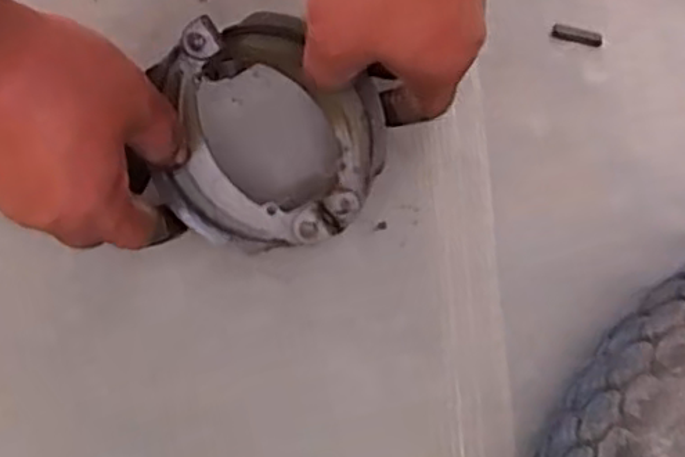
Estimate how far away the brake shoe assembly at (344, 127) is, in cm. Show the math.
Opposite edges: (153, 169), (383, 168)
Physical size ≈ 11.2 cm
Size in the image = √((383 - 153)² + (169 - 168)²) = 230 px
Focal length ≈ 820 px
Distance from the camera = focal length · physical size / size in the image = 820 · 11.2 / 230 = 39.9 cm
